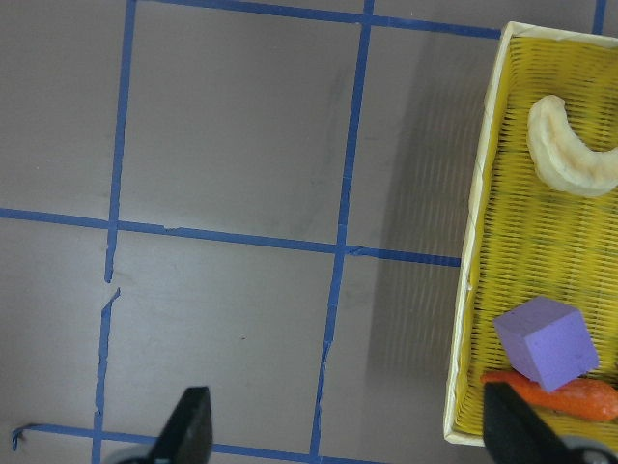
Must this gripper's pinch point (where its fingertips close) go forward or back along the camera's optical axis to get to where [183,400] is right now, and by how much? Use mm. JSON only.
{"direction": "back", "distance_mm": 25}

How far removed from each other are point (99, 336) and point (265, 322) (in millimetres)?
183

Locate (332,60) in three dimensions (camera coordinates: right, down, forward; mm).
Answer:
(23, -178, 462)

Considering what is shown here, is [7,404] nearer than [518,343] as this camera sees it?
No

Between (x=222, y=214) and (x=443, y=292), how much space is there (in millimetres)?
251

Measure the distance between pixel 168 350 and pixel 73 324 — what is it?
108mm

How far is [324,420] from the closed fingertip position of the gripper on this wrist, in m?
0.37

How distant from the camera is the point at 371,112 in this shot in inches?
18.35

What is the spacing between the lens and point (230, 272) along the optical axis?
1.584ft

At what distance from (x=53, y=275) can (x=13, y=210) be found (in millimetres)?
82

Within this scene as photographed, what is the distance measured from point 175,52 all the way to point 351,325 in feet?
1.12

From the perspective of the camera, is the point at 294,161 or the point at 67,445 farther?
the point at 67,445

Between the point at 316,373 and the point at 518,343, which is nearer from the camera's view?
the point at 518,343

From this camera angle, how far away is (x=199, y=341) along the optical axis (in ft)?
1.61

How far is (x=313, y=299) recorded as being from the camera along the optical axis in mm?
484

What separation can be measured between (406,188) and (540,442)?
37.8 centimetres

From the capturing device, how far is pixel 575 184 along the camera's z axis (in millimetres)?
418

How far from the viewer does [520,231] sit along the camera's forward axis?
469mm

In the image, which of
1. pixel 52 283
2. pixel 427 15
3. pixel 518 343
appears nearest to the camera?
pixel 518 343

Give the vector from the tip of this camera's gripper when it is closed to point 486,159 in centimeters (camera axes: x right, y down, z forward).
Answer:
(14.8, -12.5, 24.9)

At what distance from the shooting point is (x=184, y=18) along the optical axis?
46.0 cm

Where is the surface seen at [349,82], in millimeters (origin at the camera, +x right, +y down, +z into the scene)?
(40, -156, 464)

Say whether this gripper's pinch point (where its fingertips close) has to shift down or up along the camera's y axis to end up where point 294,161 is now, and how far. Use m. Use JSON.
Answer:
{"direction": "up", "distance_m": 0.133}

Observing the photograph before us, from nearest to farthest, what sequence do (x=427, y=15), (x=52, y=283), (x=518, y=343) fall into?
(x=518, y=343) → (x=427, y=15) → (x=52, y=283)

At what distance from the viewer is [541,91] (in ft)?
1.49

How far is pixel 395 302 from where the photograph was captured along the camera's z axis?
19.03 inches

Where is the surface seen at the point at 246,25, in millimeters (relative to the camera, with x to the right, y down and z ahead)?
(-65, -213, 460)
